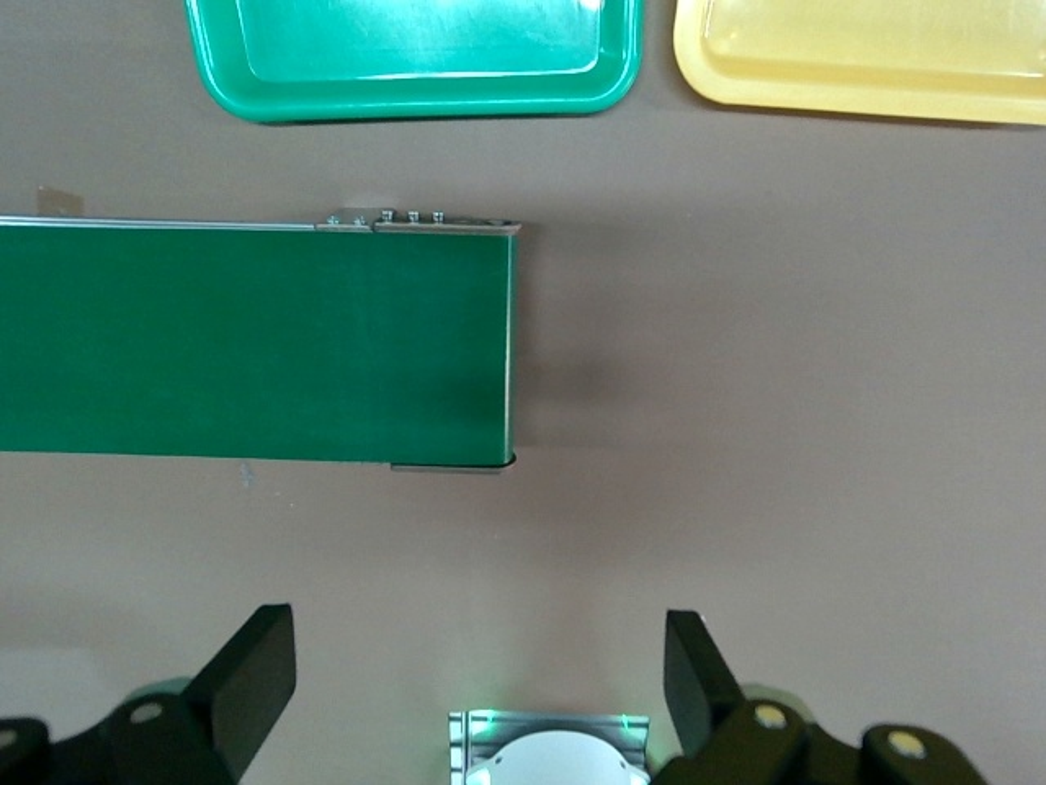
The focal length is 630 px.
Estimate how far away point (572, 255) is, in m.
0.43
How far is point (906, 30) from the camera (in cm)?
36.7
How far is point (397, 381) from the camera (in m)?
0.39
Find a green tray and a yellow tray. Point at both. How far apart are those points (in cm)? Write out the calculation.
Green tray: pixel (281, 61), depth ≈ 37.8 cm
Yellow tray: pixel (909, 58), depth ≈ 37.3 cm
Difference across the image ≈ 37.6 cm
Depth difference = 37.8 - 37.3 = 0.5 cm
Straight-line distance = √(difference across the image² + depth difference²) = √(37.6² + 0.5²) = 37.6 cm
